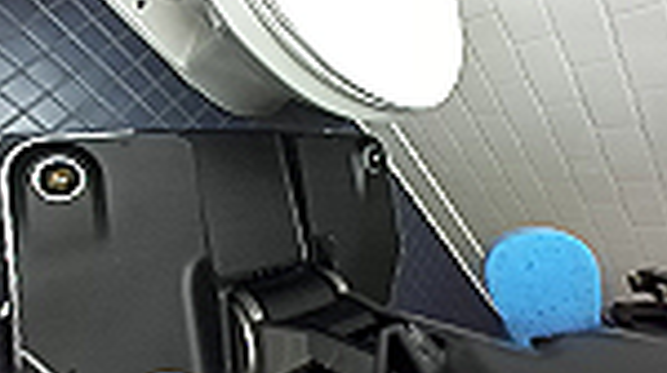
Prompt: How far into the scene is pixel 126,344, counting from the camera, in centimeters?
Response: Depth: 50 cm.

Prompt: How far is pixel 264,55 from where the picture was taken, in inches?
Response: 20 in, roughly.

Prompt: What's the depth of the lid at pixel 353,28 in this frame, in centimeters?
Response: I'd estimate 54 cm.

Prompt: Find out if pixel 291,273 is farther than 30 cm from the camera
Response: yes

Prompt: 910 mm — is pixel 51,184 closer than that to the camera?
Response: yes

